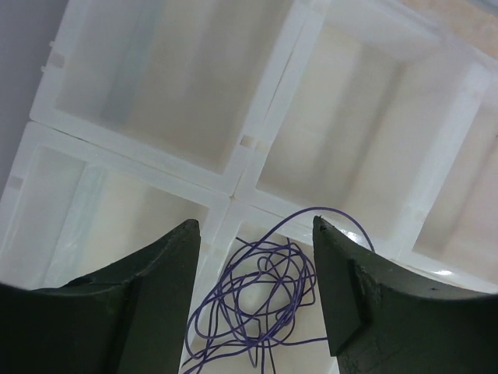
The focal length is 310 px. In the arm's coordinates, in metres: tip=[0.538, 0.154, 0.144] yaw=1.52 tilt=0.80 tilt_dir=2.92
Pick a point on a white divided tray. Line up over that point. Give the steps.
White divided tray: pixel (166, 83)
Where the gripper would land: (244, 213)
Error right in the picture ≈ -0.053 m
Error up in the picture ≈ 0.093 m
Picture right, in the arm's axes = (cos(yaw), sin(yaw)) = (cos(1.52), sin(1.52)) = (0.051, 0.999)
Picture up, in the arm's axes = (-sin(yaw), cos(yaw)) = (-0.999, 0.051)
Move = error right × picture right + error up × picture up = -0.053 × (0.051, 0.999) + 0.093 × (-0.999, 0.051) = (-0.096, -0.048) m
Target = tip + move = (0.538, 0.154) + (-0.096, -0.048) = (0.442, 0.106) m
Distance to move = √((-0.096)² + (-0.048)²) = 0.107 m
Lined up to begin with (within 0.02 m)? 0.107 ≥ 0.02, so no
